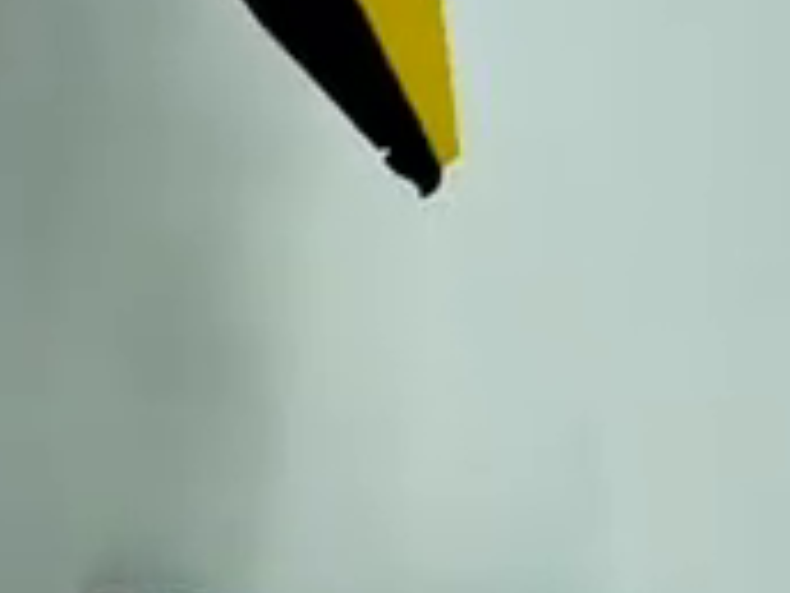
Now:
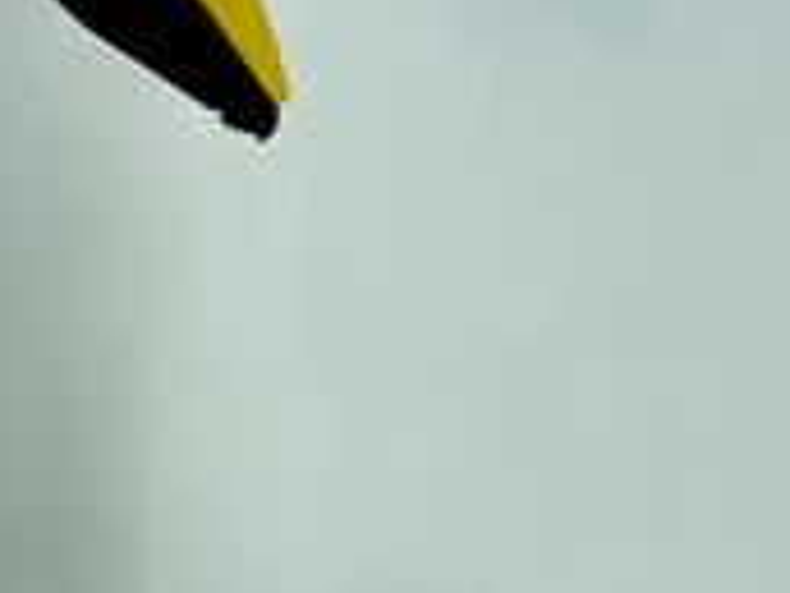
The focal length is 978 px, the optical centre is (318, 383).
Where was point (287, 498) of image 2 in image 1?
[393, 384]
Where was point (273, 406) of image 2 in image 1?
[400, 279]
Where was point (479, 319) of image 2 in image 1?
[639, 225]
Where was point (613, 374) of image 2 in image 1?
[762, 318]
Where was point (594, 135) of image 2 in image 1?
out of view
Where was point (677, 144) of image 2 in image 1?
out of view
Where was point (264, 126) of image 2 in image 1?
moved
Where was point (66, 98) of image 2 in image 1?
out of view
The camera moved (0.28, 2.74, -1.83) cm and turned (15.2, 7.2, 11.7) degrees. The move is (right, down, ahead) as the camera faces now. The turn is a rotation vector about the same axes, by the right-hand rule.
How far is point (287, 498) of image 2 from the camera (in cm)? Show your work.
In image 1: (393, 384)
Lens distortion: small
Without the rotation = (393, 384) rotated by (-15.2, -7.2, -11.7) degrees = (296, 645)
Shift in y = 645 - 498 = 147 px
Pixels from centre = 645 - 383 = 262 px
Depth = (focal length * move down - pixels from centre * move ahead) / shift = (978 * 2.74 - 262 * (-1.83)) / 147 = (2679.72 - (-479.46)) / 147 = 3159.18 / 147 = 21.5 cm
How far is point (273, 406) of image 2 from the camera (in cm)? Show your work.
In image 1: (400, 279)
Lens distortion: small
Without the rotation = (400, 279) rotated by (-15.2, -7.2, -11.7) degrees = (281, 537)
Shift in y = 537 - 406 = 131 px
Pixels from centre = 537 - 383 = 154 px
Depth = (focal length * move down - pixels from centre * move ahead) / shift = (978 * 2.74 - 154 * (-1.83)) / 131 = (2679.72 - (-281.82)) / 131 = 2961.54 / 131 = 22.6 cm
